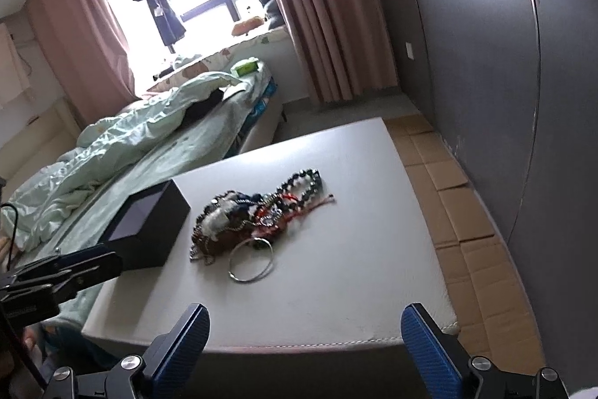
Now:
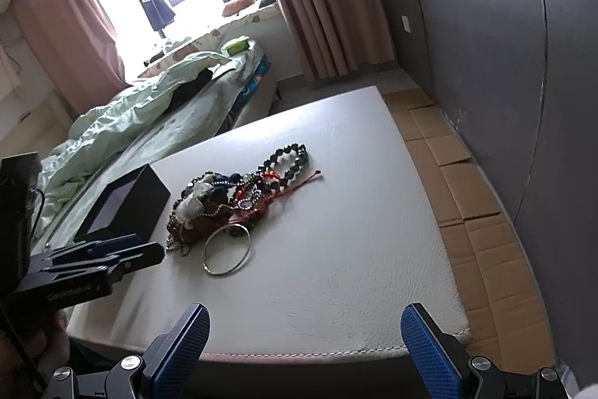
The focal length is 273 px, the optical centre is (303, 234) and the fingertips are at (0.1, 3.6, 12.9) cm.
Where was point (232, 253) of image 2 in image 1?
[256, 263]
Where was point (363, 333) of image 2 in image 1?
[371, 326]
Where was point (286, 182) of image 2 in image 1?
[303, 204]
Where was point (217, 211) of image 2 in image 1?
[241, 226]
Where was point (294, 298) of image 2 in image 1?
[312, 300]
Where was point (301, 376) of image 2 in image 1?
[316, 367]
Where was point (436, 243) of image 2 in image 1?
[432, 258]
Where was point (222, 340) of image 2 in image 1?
[248, 333]
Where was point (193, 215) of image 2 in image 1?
[220, 228]
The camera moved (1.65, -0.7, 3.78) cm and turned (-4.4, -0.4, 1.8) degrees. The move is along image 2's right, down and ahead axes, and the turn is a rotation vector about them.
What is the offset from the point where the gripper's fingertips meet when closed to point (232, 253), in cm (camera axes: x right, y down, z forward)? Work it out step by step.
Same point in image 1: (256, 263)
Lens distortion: small
Without the rotation = (256, 263) rotated by (4.4, 0.4, -1.8) degrees = (259, 243)
Parallax in x = 259 − 232 = 27 px
Pixels from centre = 259 − 303 = -44 px
Depth = (focal length × move right − pixels from centre × move ahead) ÷ parallax = (273 × 1.65 − (-44) × 3.78) ÷ 27 = (450.45 − (-166.32)) ÷ 27 = 616.77 ÷ 27 = 22.8 cm
Right of the camera = (x − centre x) × depth ÷ focal length = (232 − 303) × 22.8 ÷ 273 = -5.9 cm
Down from the camera = (y − centre y) × depth ÷ focal length = (253 − 234) × 22.8 ÷ 273 = 1.6 cm
From the fingertips = (right, down, depth) − fingertips = (-5.9, 1.6, 22.8) − (0.1, 3.6, 12.9) = (-6.0, -2.0, 9.9) cm
Is that point where the fingertips would close? no
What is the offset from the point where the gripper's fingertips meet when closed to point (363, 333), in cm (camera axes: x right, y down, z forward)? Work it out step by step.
Same point in image 1: (371, 326)
Lens distortion: small
Without the rotation = (371, 326) rotated by (4.4, 0.4, -1.8) degrees = (374, 301)
Parallax in y = 301 − 333 = -32 px
Pixels from centre = 301 − 234 = 67 px
Depth = (focal length × move down − pixels from centre × move ahead) ÷ parallax = (273 × (-0.7) − 67 × 3.78) ÷ (-32) = (-191.1 − 253.26) ÷ (-32) = -444.36 ÷ (-32) = 13.9 cm
Right of the camera ≈ 3.3 cm
Down from the camera ≈ 5.4 cm
From the fingertips = (right, down, depth) − fingertips = (3.3, 5.4, 13.9) − (0.1, 3.6, 12.9) = (3.2, 1.8, 1.0) cm
Is that point where the fingertips would close? no
